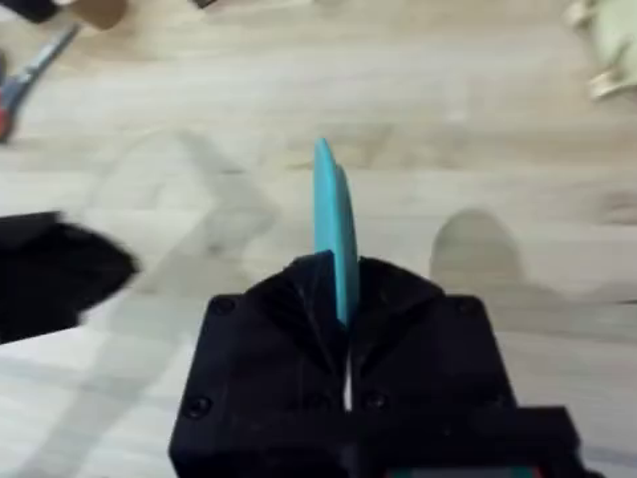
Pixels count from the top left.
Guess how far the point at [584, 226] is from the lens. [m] Approx. 0.380 m
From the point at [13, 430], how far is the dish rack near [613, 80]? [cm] Approx. 71.4 cm
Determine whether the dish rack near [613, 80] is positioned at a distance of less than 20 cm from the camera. No
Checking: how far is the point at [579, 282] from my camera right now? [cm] Approx. 37.6 cm
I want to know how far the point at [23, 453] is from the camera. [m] Approx. 0.569 m
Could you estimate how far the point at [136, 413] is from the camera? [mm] Approx. 520 mm
